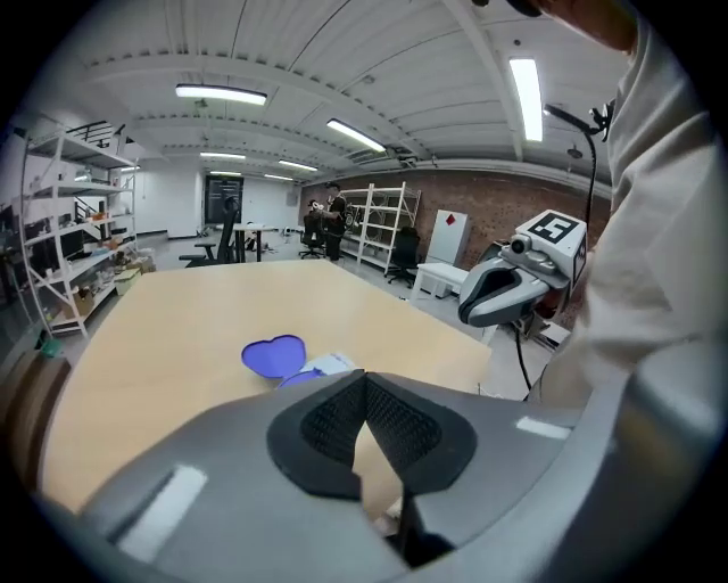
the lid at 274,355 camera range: 10.4in
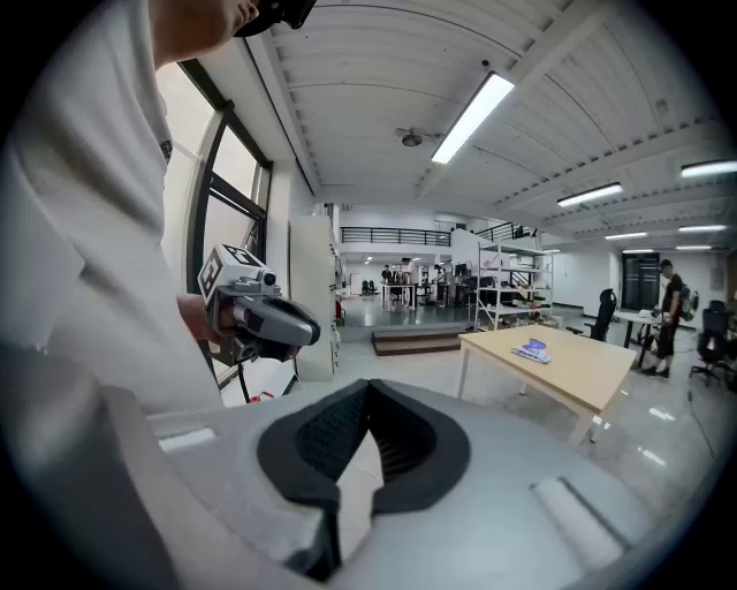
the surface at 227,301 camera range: 7.3in
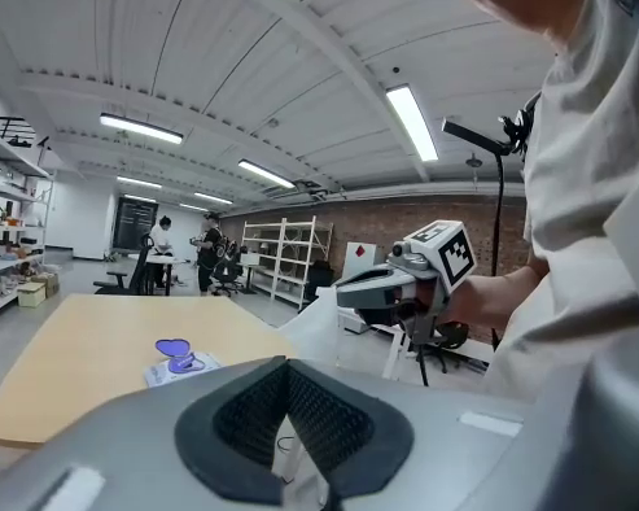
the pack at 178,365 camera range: 16.0in
